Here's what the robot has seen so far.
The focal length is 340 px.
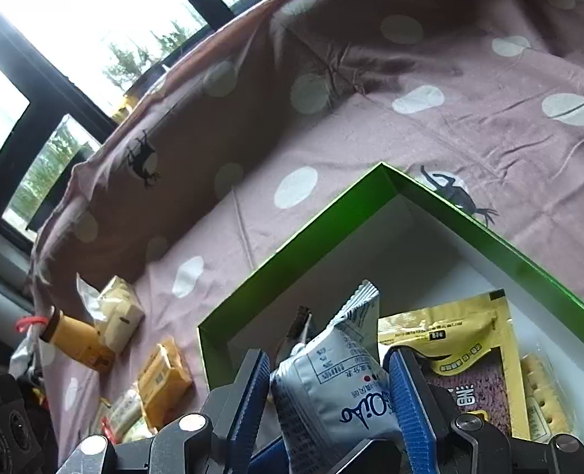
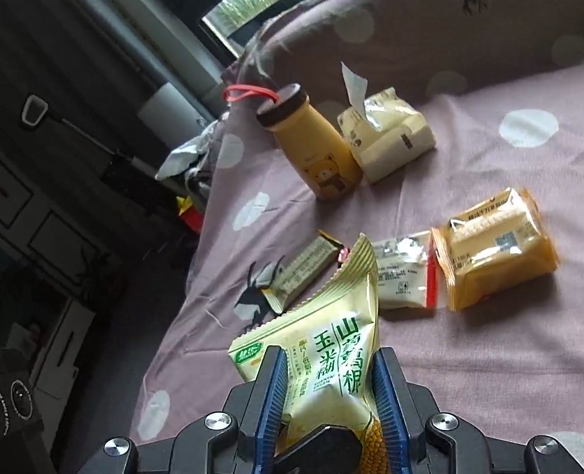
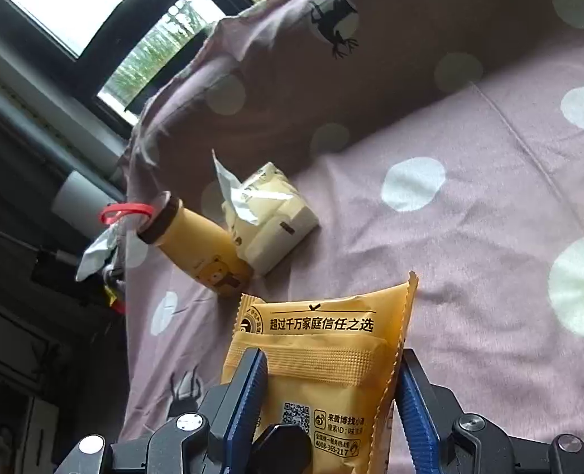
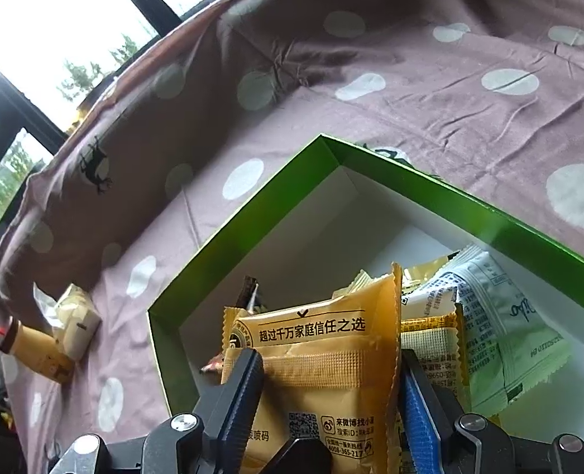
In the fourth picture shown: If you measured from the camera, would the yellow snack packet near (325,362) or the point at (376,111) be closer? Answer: the yellow snack packet near (325,362)
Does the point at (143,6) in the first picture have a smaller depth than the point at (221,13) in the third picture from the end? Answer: yes
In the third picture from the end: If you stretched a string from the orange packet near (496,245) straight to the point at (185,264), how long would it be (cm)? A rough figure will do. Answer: 161cm
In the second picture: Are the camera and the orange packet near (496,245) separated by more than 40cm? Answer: no
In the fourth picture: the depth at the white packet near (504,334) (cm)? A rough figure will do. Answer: 12cm
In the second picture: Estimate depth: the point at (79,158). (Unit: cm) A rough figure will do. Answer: 155cm
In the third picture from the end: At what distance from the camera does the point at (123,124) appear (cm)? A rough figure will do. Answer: 128cm
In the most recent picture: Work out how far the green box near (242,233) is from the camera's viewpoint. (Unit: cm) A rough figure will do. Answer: 27cm
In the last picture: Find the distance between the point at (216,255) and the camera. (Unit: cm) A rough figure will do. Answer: 27cm
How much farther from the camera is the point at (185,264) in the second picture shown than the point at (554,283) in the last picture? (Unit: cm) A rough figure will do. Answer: 153cm
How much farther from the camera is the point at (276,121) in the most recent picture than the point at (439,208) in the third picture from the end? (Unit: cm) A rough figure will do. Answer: 20cm
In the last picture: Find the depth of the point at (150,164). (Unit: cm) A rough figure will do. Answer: 57cm
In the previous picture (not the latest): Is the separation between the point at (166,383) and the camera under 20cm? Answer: no
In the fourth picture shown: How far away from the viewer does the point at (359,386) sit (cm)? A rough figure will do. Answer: 9cm
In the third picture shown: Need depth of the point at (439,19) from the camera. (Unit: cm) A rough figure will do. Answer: 35cm
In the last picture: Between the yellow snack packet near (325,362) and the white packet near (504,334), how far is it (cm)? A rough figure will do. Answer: 8cm
